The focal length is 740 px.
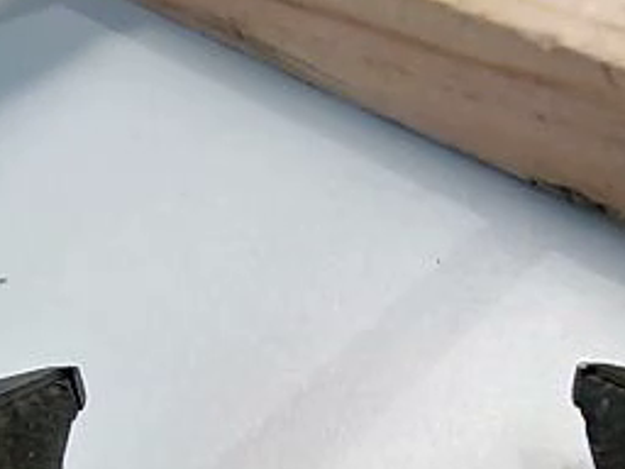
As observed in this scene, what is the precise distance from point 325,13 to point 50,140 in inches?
2.65

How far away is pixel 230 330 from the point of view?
0.418 ft

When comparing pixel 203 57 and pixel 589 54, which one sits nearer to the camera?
pixel 589 54

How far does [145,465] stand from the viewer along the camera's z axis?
0.111 m

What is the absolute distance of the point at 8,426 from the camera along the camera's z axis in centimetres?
7.8

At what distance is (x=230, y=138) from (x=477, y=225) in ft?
0.188

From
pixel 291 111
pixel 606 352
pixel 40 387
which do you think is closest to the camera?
pixel 40 387

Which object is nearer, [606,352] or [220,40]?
[606,352]

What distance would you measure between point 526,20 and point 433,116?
0.027m

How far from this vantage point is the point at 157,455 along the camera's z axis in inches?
4.39

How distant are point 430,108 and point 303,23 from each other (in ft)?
0.108

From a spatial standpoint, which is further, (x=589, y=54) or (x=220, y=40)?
(x=220, y=40)

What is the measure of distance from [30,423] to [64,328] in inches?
2.00

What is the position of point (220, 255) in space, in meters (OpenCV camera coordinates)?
(-0.017, 0.004, 0.140)

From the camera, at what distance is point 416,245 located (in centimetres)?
13.6

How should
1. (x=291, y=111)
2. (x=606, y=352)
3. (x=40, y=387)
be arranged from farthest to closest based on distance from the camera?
(x=291, y=111), (x=606, y=352), (x=40, y=387)

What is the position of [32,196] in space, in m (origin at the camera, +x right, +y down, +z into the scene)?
(-0.059, -0.008, 0.157)

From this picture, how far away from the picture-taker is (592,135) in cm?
12.6

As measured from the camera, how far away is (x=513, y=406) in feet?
0.364

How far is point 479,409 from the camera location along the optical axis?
0.366 ft

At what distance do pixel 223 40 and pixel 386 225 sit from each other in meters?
0.072

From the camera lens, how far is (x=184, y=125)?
167 mm

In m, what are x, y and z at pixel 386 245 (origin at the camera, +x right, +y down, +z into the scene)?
(0.014, 0.002, 0.137)
